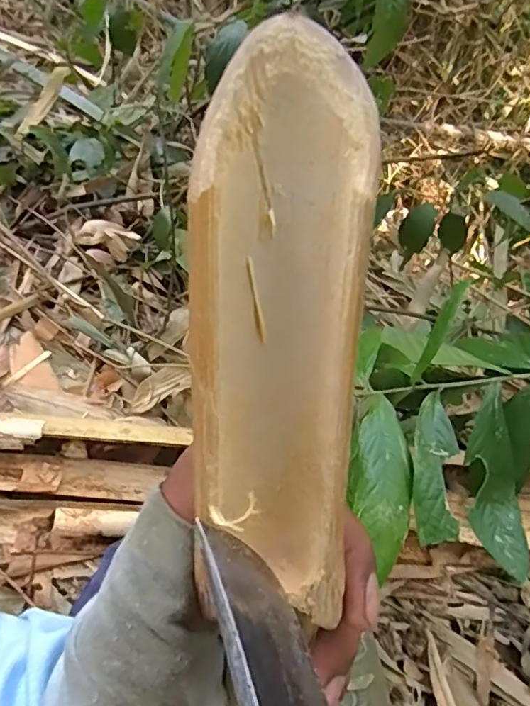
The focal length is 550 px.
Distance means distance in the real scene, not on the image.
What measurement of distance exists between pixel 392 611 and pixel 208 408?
638mm

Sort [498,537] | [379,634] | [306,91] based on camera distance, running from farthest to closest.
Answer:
[379,634], [498,537], [306,91]

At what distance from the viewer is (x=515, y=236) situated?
148.9 centimetres

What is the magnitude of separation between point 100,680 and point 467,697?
613mm

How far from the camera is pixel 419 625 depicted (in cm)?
66.1

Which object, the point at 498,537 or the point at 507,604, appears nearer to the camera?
the point at 498,537

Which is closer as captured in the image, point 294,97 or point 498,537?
point 294,97

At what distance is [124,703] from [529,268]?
153.5 cm

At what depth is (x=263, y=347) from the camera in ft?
0.47

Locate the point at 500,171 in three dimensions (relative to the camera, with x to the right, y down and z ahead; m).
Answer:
(0.884, -0.682, 2.047)

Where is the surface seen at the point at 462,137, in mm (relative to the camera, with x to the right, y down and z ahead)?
(766, -834, 2107)

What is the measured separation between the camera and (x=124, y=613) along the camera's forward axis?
0.16m

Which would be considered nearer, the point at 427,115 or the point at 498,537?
the point at 498,537

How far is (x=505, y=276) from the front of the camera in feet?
4.51

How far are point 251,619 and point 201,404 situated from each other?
0.05 metres

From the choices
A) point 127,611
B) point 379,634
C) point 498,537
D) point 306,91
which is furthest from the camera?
point 379,634

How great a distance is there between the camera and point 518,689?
0.63 m

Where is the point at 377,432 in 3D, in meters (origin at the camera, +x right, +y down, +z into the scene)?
(0.101, 0.071, 0.496)

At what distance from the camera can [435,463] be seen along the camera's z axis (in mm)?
490

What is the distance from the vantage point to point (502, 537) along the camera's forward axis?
0.53 m

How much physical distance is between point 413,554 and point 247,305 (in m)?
0.66

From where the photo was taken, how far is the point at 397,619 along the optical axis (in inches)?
26.42

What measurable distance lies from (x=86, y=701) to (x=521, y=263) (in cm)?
152.7
